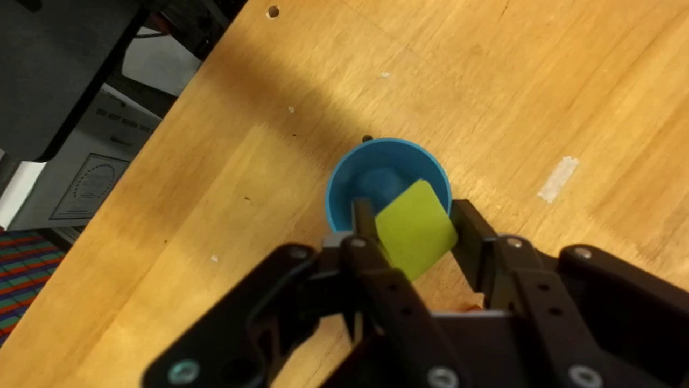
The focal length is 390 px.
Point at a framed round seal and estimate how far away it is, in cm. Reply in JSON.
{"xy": [93, 182], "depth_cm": 91.1}
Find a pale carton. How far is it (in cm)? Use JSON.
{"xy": [110, 148], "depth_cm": 89.5}
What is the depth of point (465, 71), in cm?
31.8
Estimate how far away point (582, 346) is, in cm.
7.7
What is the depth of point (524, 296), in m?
0.095
